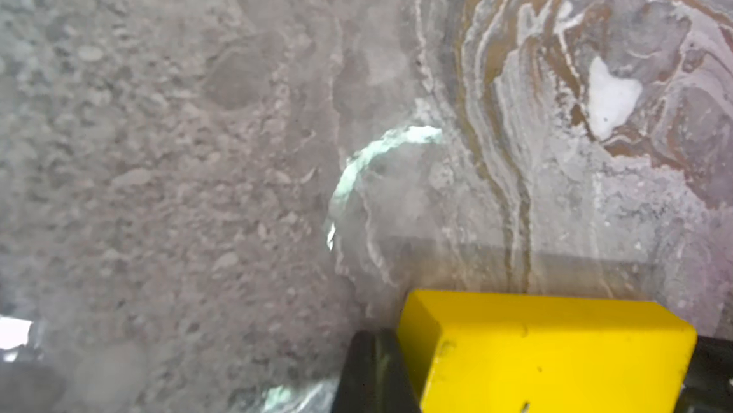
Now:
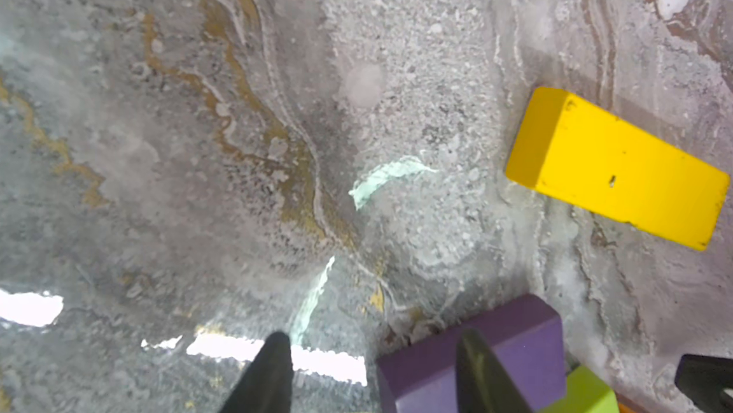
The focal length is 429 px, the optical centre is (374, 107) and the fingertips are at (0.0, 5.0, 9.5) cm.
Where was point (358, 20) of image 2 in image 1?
[77, 292]
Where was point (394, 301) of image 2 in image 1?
out of view
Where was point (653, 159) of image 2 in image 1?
[583, 356]
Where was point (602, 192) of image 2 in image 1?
out of view
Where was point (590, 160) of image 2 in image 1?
[490, 399]
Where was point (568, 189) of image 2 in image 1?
out of view
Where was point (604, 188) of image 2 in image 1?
out of view
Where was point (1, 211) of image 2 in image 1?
out of view
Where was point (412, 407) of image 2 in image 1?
out of view
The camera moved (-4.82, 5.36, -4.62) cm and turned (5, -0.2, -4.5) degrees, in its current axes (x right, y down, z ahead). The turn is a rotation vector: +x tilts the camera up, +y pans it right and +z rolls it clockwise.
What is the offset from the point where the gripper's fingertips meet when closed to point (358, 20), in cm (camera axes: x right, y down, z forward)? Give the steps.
Same point in image 1: (77, 292)
Lens distortion: small
Corrected for the turn = (77, 292) rotated by (-5, 0.2, 4.5) degrees = (52, 312)
Disparity in x = 52 - 358 = -306 px
Pixels from centre = 52 - 374 = -322 px
Depth = (focal length * move right - pixels from centre * move ahead) / disparity = (429 * (-4.82) - (-322) * (-4.62)) / (-306) = (-2067.78 - 1487.64) / (-306) = -3555.42 / (-306) = 11.6 cm
Right of the camera: about -0.4 cm
Down from the camera: about -2.2 cm
Offset = (right, down, depth) - fingertips = (-0.4, -2.2, 11.6) - (0.0, 5.0, 9.5) = (-0.4, -7.2, 2.1) cm
Between the fingers? no
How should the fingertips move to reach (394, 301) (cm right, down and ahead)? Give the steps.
Same point in image 1: out of view, so can't triangulate
Depth: about 13.2 cm
Right of the camera: about 0.6 cm
Down from the camera: about 5.6 cm
Offset = (right, down, depth) - fingertips = (0.6, 5.6, 13.2) - (0.0, 5.0, 9.5) = (0.6, 0.6, 3.7) cm
Between the fingers? no
